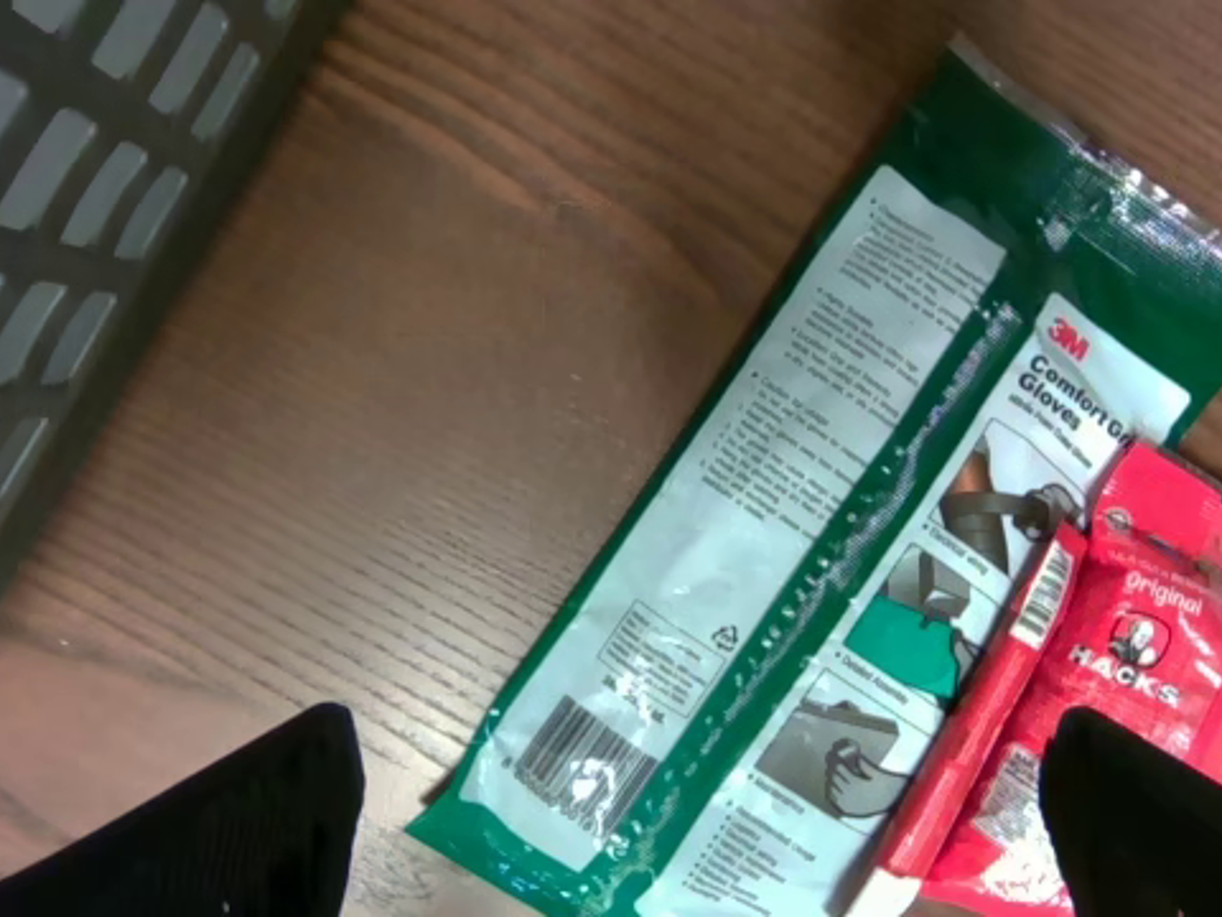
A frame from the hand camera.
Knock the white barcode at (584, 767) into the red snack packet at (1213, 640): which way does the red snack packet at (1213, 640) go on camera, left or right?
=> Right.
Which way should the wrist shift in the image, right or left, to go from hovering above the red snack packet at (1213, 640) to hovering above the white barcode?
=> Left.
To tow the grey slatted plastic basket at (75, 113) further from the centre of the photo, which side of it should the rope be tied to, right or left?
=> Left.
